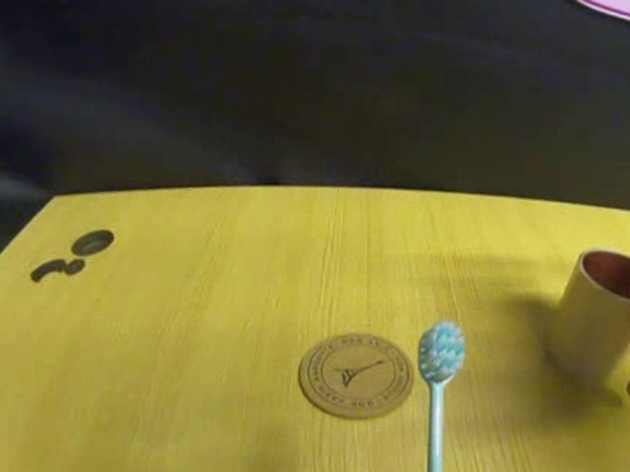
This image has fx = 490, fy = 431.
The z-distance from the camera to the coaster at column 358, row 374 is 37.2 centimetres.
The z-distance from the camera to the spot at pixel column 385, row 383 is 36.2 centimetres.
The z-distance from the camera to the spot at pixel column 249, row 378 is 37.3 centimetres.
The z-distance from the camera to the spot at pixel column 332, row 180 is 64.2 centimetres.
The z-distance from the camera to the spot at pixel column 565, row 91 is 50.4 centimetres.
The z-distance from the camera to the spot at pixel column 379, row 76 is 51.8 centimetres.
